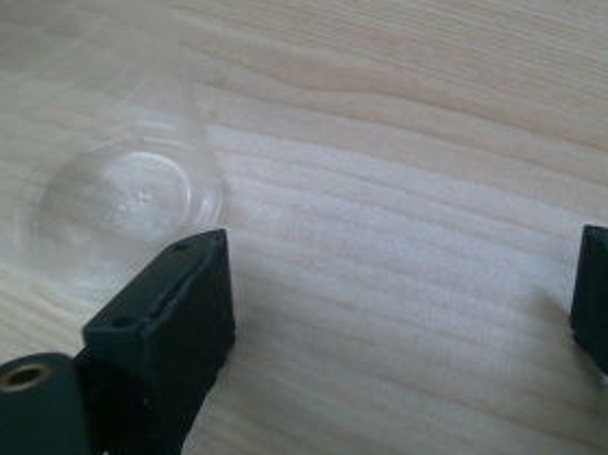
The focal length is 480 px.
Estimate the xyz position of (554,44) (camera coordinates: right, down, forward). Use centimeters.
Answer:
(7.8, -5.7, 13.8)

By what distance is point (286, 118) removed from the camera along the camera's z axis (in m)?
0.134

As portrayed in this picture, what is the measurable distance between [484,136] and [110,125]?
0.104 meters

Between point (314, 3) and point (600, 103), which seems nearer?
point (600, 103)

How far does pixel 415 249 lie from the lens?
0.361 ft

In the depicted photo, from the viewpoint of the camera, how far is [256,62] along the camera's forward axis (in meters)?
0.146

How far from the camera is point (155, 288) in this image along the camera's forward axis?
2.78 inches

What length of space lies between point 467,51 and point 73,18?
129 mm

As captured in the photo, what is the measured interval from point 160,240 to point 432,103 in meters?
0.081

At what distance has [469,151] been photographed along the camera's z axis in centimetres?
12.2

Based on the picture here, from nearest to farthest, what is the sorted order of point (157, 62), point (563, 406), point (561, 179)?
point (563, 406) < point (561, 179) < point (157, 62)

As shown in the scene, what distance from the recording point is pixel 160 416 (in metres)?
0.064

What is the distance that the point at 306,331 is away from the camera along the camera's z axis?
0.104 meters

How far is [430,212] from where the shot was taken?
0.375 ft

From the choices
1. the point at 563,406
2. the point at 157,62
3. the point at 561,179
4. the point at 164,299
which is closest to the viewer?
the point at 164,299

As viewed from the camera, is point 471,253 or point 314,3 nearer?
point 471,253

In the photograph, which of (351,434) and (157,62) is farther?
(157,62)

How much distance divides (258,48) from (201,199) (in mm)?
56

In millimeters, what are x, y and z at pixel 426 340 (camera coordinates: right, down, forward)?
(26, 24, 99)

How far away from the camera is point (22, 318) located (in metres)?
0.113

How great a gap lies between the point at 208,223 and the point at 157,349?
0.059 meters

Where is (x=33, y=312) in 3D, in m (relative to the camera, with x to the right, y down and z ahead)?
(-0.060, 0.019, 0.113)

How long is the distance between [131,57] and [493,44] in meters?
0.112
